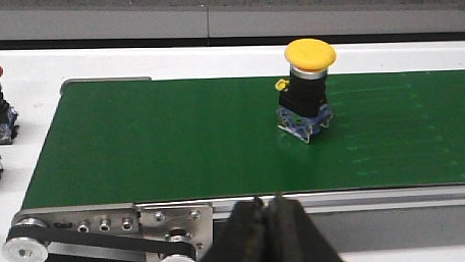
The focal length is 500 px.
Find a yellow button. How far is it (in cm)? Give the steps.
Position in the image: (309, 54)
Endpoints: (285, 55), (335, 55)
Apparent size = 335 − 285 = 50 px
Actual size ≈ 3.6 cm
Distance from the camera = focal length × actual size / apparent size = 500 × 3.6 / 50 = 36.0 cm
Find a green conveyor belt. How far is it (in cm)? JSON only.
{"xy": [180, 140], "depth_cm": 39.4}
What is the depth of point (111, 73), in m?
0.583
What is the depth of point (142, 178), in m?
0.360
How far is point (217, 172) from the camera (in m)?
0.367
